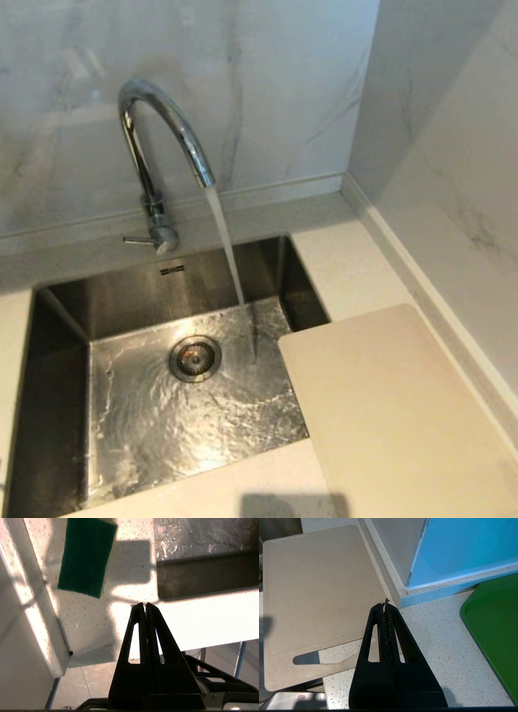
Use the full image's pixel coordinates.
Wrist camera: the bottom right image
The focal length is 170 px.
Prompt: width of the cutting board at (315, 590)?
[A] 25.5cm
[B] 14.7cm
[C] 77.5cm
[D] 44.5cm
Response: A

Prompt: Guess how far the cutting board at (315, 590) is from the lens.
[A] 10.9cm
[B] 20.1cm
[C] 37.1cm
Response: C

